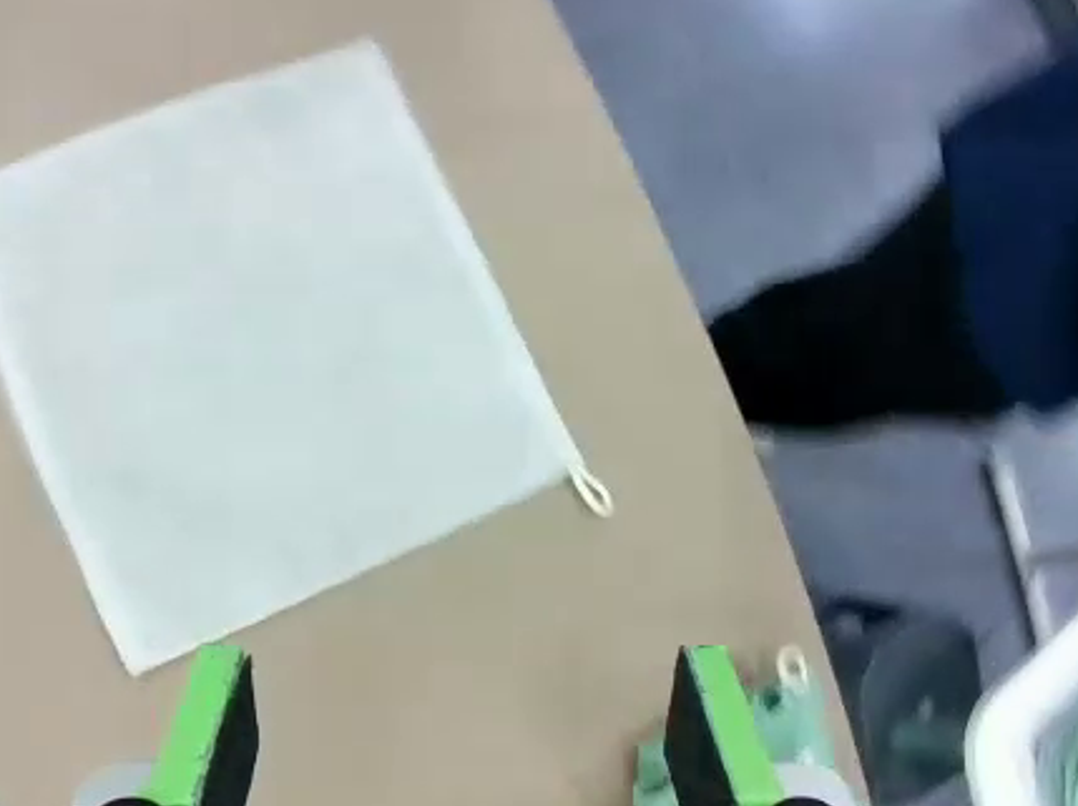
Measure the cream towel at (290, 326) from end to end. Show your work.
Actual size ≈ 34.1 cm
Endpoints: (23, 441), (478, 246)
Apparent size = sqrt((478 - 23)^2 + (441 - 246)^2) = 495 px
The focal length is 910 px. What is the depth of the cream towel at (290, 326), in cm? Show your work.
Depth = focal length * actual size / apparent size = 910 * 34.1 / 495 = 62.7 cm
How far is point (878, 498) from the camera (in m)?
1.750
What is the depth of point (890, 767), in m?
1.187
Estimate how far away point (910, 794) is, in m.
1.186
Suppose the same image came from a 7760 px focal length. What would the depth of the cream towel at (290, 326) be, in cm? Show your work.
Depth = focal length * actual size / apparent size = 7760 * 34.1 / 495 = 534.6 cm
